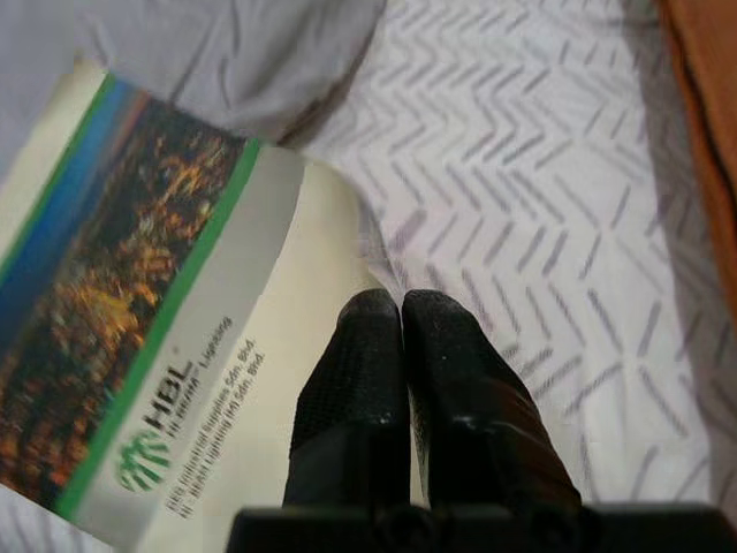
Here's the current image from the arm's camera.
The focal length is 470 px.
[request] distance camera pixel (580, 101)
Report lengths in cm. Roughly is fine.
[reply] 31 centimeters.
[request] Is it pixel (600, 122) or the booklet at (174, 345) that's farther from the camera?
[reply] Pixel (600, 122).
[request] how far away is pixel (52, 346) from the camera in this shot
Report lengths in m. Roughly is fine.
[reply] 0.21 meters.
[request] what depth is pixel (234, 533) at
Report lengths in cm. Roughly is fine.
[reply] 5 centimeters.
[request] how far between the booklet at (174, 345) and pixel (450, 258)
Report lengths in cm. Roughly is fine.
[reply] 14 centimeters.
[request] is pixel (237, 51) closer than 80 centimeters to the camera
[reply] Yes.
